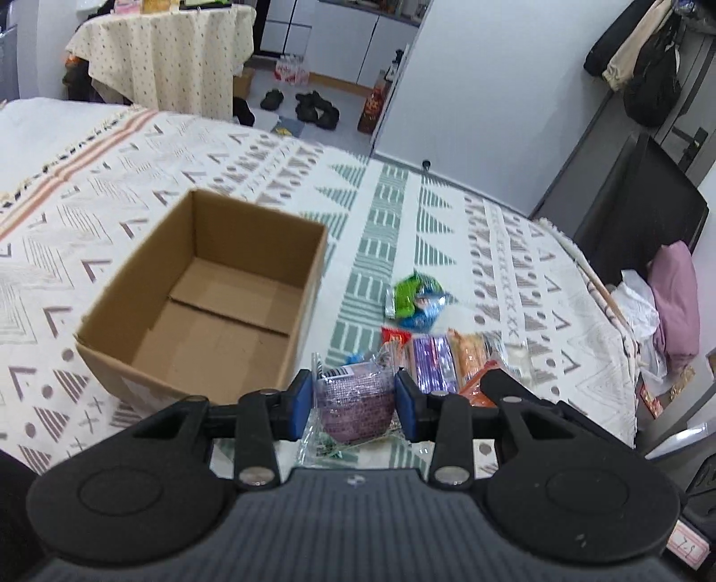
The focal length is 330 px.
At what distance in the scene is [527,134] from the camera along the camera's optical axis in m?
1.269

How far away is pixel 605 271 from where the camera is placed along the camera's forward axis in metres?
0.579

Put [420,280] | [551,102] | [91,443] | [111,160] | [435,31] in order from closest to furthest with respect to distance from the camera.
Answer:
[91,443] → [420,280] → [111,160] → [435,31] → [551,102]

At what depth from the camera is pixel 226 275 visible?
346mm

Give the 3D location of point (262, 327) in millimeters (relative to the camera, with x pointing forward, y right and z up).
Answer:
(316, -89, -28)

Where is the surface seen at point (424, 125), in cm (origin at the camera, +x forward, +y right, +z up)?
(136.9, 32.5, 79.6)

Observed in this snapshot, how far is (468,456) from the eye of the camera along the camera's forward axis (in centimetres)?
6.5

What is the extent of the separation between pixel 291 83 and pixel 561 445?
8.568 feet

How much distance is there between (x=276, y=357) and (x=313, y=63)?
8.804 ft

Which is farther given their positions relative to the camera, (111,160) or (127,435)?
(111,160)

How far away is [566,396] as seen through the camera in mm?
371

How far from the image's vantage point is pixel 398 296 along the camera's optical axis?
1.211 feet

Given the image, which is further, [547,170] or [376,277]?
[547,170]

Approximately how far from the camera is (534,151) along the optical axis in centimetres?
132.0

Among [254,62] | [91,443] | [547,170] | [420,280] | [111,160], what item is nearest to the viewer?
[91,443]

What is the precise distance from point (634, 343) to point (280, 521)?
0.636 m

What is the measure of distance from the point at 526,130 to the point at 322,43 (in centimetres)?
176.2

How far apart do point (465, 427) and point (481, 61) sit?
1524mm

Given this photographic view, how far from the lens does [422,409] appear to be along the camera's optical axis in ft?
0.330

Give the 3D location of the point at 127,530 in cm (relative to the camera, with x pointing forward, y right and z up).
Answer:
(3.6, -3.9, -4.0)

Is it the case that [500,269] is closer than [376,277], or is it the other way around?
[376,277]

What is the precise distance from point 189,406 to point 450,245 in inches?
19.15

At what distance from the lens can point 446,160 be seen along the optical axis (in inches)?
58.27
